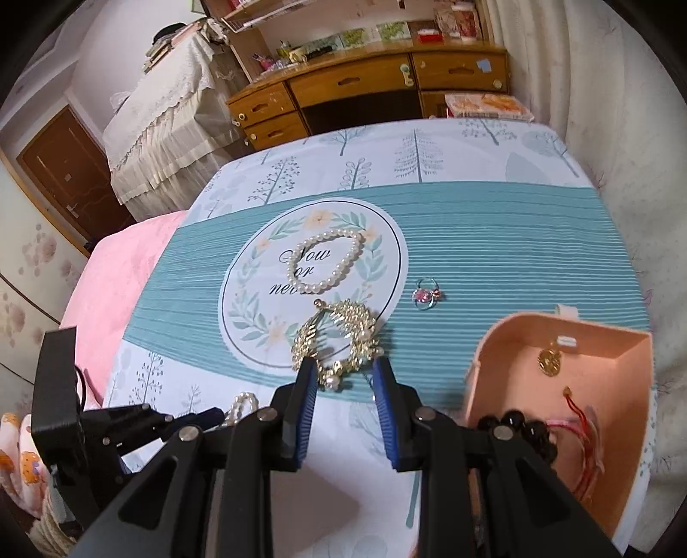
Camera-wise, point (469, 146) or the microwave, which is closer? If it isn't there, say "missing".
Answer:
missing
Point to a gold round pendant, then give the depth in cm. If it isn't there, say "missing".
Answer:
(549, 362), 13cm
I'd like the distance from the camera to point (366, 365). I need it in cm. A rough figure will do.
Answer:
About 19cm
